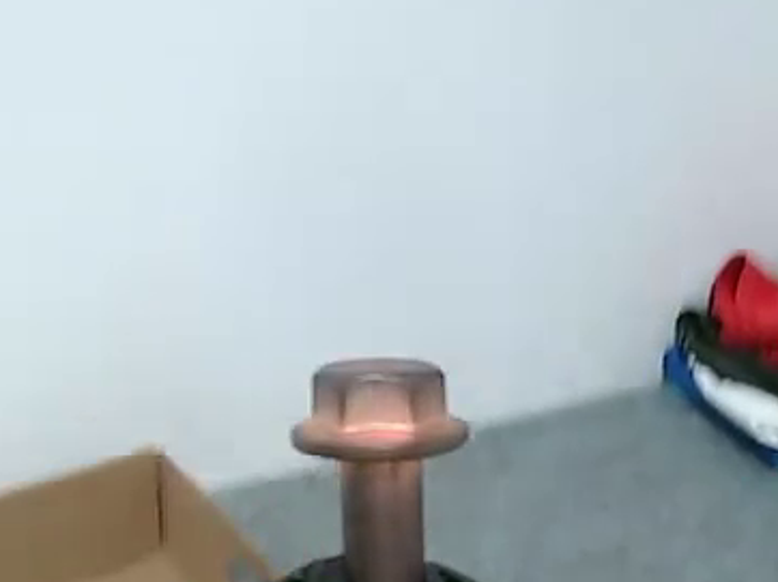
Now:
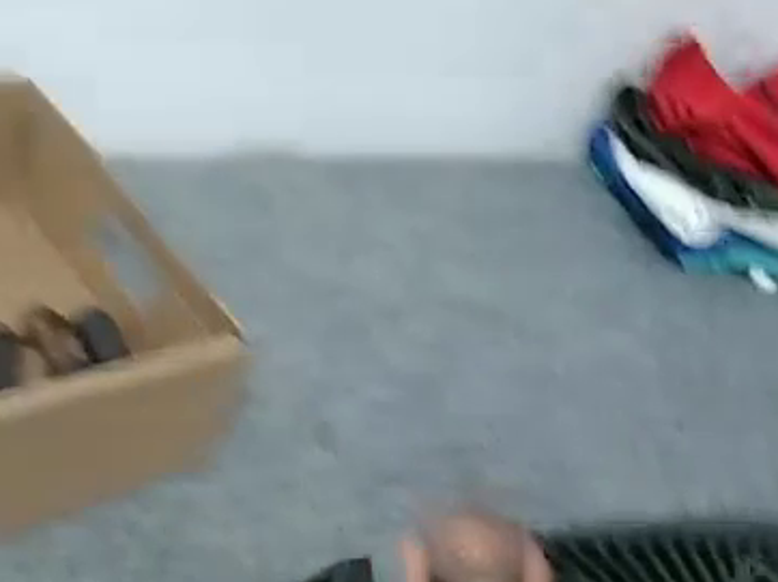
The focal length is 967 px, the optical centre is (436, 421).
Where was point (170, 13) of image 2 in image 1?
[263, 359]
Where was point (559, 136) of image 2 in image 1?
[633, 370]
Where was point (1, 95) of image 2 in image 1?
[135, 469]
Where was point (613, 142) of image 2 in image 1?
[686, 366]
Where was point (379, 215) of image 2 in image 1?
[476, 485]
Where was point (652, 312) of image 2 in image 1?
[762, 522]
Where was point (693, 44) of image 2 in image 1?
[741, 261]
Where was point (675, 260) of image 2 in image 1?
[773, 465]
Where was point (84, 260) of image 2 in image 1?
out of view
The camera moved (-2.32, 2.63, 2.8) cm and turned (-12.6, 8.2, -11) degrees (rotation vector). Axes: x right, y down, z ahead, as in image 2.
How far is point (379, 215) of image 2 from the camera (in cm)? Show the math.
In image 1: (476, 485)
Lens distortion: small
With the camera's turn undone = (476, 485) rotated by (12.6, -8.2, 11) degrees = (345, 265)
Disparity in y = 265 - 215 = 50 px
Pixels from centre = 265 - 421 = -156 px
Depth = (focal length · move down - pixels from centre · move ahead) / disparity = (967 · 2.63 - (-156) · 2.8) / 50 = (2543.21 - (-436.8)) / 50 = 2980.01 / 50 = 59.6 cm
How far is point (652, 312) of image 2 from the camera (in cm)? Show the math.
In image 1: (762, 522)
Lens distortion: small
With the camera's turn undone = (762, 522) rotated by (12.6, -8.2, 11) degrees = (609, 355)
Disparity in x = 609 - 652 = -43 px
Pixels from centre = 609 - 436 = 173 px
Depth = (focal length · move right - pixels from centre · move ahead) / disparity = (967 · (-2.32) - 173 · 2.8) / (-43) = (-2243.44 - 484.4) / (-43) = -2727.84 / (-43) = 63.4 cm
